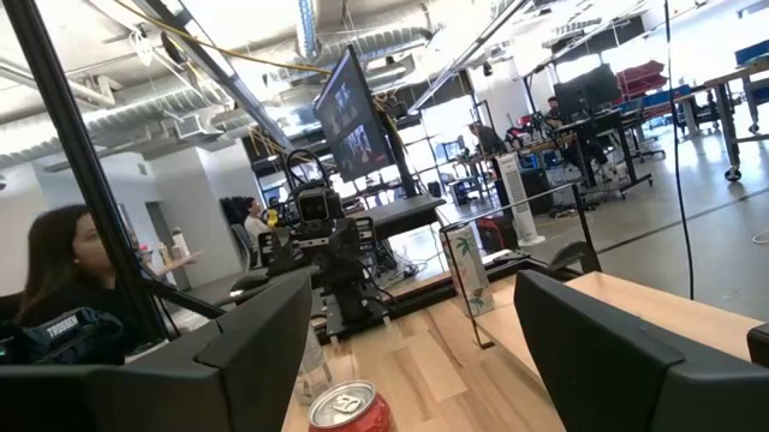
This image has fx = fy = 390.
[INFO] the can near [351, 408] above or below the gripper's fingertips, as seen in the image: below
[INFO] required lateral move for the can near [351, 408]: left
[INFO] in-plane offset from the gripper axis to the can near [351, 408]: 3.3 centimeters left / 17.4 centimeters down
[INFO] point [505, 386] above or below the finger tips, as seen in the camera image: below
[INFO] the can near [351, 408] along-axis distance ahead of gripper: 12.1 centimeters
